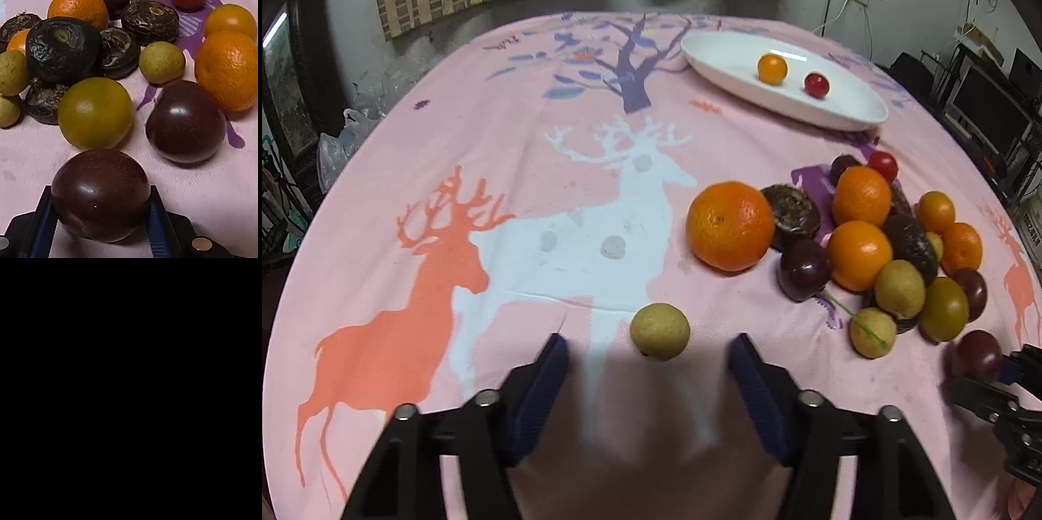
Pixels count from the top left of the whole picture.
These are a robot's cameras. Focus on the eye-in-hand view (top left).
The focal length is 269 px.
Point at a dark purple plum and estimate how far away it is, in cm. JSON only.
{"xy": [101, 194], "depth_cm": 9.5}
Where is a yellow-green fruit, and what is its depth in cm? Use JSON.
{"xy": [96, 113], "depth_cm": 12.7}
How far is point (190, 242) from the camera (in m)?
0.07
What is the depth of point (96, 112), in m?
0.13
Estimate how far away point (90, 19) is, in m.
0.17
